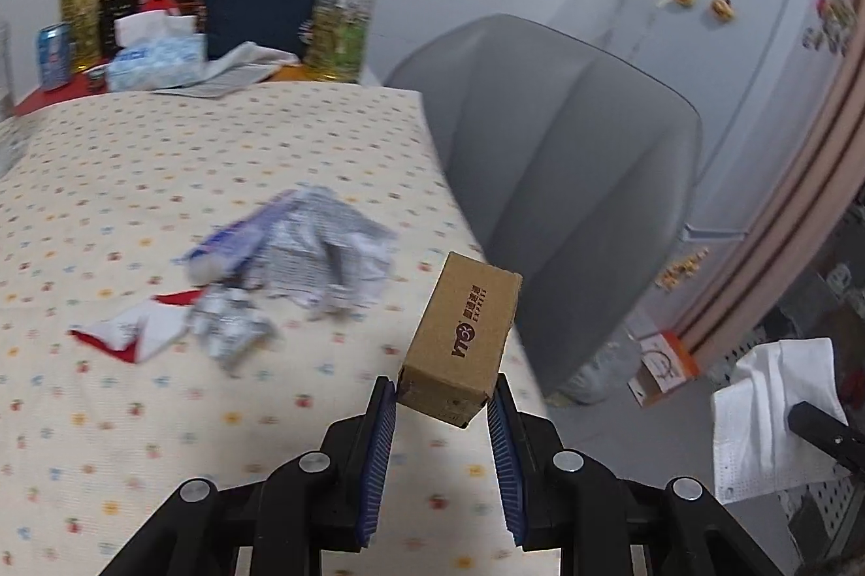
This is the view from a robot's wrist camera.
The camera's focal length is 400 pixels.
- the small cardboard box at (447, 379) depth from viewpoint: 11 centimeters
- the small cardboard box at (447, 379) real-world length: 5 centimeters
